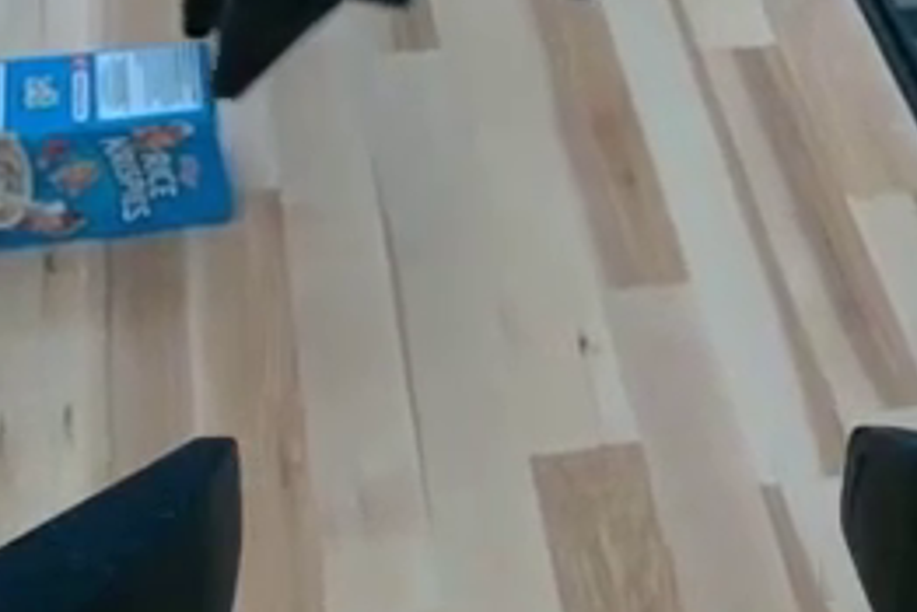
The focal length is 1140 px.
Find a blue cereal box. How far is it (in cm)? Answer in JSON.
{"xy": [64, 152], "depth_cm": 45.6}
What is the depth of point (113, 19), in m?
0.581
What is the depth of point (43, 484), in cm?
44.4
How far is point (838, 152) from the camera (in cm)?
56.5
